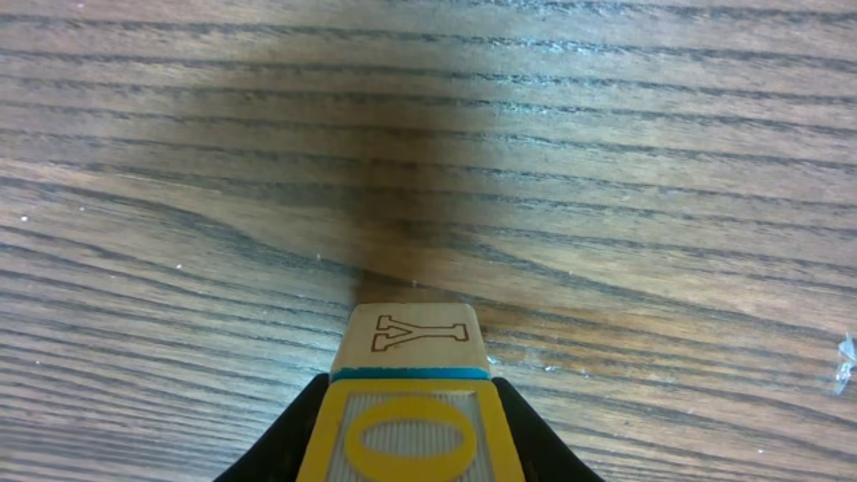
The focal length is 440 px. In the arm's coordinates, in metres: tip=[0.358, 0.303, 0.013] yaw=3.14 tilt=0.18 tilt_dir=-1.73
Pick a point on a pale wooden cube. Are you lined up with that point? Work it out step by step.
Pale wooden cube: at (409, 340)
Where the gripper would land: (422, 356)
Gap right in the image ≈ -0.003 m
Gap up in the image ≈ 0.016 m
Image right, in the arm's axes = (cos(yaw), sin(yaw)) = (cos(3.14), sin(3.14)) = (-1.000, 0.002)
Image up, in the arm's axes = (-sin(yaw), cos(yaw)) = (-0.002, -1.000)
Move = gap right × image right + gap up × image up = -0.003 × (-1.000, 0.002) + 0.016 × (-0.002, -1.000) = (0.003, -0.016) m
New position = tip + move = (0.358, 0.303) + (0.003, -0.016) = (0.361, 0.287) m
Distance to move = √(0.003² + (-0.016)²) = 0.016 m
Lined up (within 0.02 m)? 0.016 < 0.02, so yes
